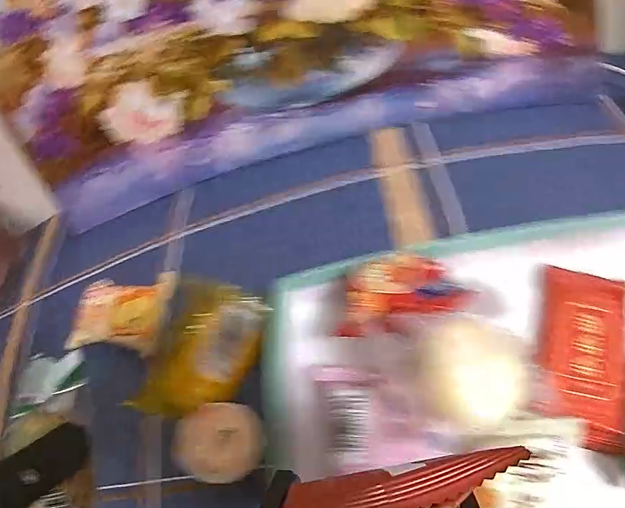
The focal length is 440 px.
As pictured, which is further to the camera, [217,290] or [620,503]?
[217,290]

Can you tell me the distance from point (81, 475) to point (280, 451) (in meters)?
0.11

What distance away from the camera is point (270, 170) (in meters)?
0.42

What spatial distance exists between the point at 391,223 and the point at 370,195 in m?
0.04

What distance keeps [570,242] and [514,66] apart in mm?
197

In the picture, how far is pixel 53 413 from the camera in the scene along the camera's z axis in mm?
153

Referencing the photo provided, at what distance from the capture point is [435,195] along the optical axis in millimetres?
338

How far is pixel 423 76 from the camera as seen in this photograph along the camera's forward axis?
37.7cm

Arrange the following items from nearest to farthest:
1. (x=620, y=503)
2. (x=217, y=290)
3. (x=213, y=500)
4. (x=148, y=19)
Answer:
(x=620, y=503) < (x=213, y=500) < (x=217, y=290) < (x=148, y=19)

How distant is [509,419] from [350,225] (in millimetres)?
195

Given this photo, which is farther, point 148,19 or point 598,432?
point 148,19

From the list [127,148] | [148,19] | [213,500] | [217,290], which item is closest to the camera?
[213,500]

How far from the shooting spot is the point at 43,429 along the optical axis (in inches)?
5.71

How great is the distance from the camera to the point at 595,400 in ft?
0.63

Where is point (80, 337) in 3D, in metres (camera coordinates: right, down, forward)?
(-0.198, 0.059, 0.335)

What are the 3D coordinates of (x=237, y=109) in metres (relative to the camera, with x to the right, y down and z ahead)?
(-0.072, -0.140, 0.402)

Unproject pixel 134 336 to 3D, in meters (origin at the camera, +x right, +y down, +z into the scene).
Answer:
(-0.138, 0.056, 0.317)

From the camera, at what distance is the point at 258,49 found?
14.36 inches

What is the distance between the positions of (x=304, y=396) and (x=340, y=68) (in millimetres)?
283

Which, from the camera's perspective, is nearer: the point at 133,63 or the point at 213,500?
the point at 213,500

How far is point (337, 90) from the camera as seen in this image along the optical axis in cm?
39.0

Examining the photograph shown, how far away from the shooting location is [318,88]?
0.39 meters
